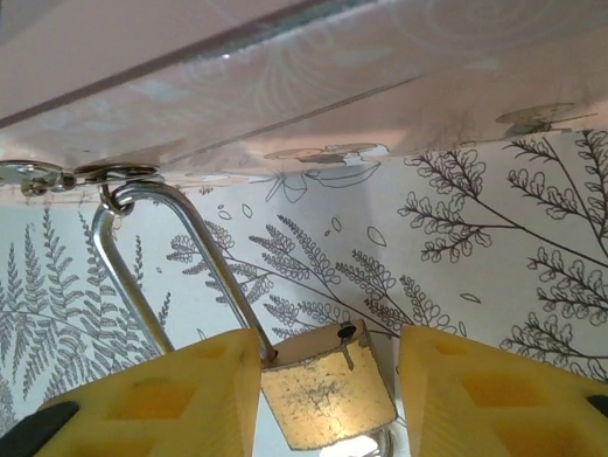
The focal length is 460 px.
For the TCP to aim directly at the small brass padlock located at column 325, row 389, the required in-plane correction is 1 mm to the left and 21 mm down.
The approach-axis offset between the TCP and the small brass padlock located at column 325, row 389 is 8 mm.
